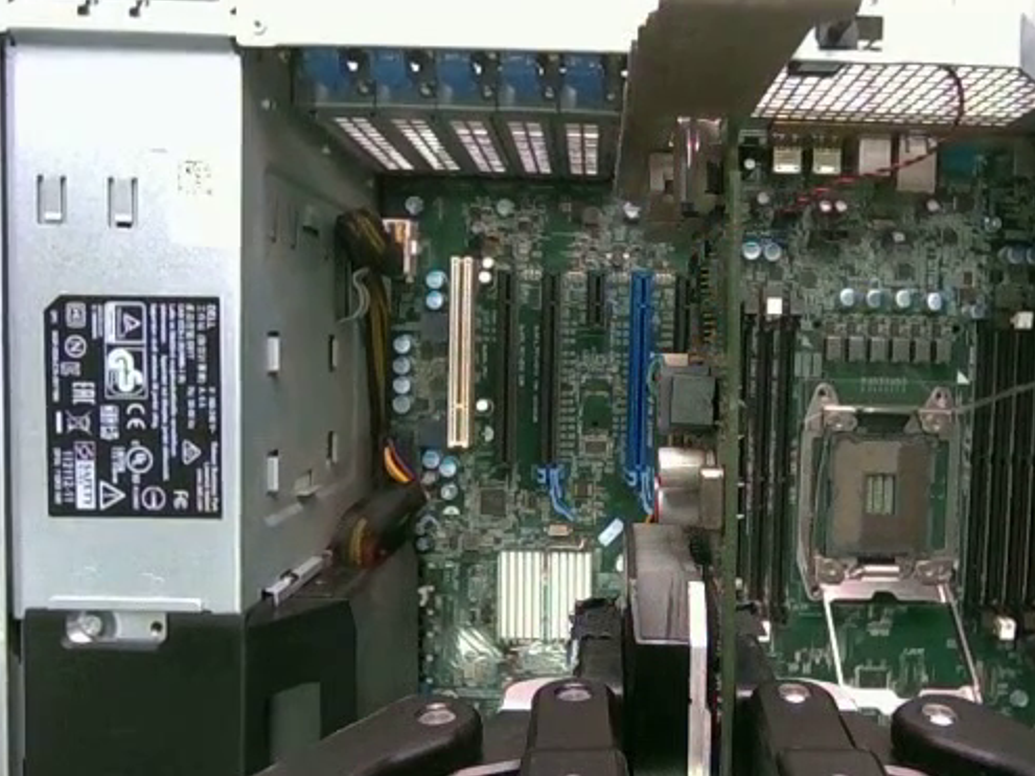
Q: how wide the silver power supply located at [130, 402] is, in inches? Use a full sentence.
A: For the silver power supply located at [130, 402], the width is 5.0 inches.
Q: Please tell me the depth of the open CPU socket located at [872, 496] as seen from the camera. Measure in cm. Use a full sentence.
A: The distance between the lens and the open CPU socket located at [872, 496] is 38.9 centimeters.
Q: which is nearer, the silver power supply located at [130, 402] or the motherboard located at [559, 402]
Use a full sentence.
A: Measured from the camera, the closer of the silver power supply located at [130, 402] and the motherboard located at [559, 402] is the silver power supply.
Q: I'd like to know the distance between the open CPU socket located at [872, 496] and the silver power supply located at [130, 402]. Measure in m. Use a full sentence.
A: The distance separating the open CPU socket located at [872, 496] and the silver power supply located at [130, 402] is roughly 0.306 meters.
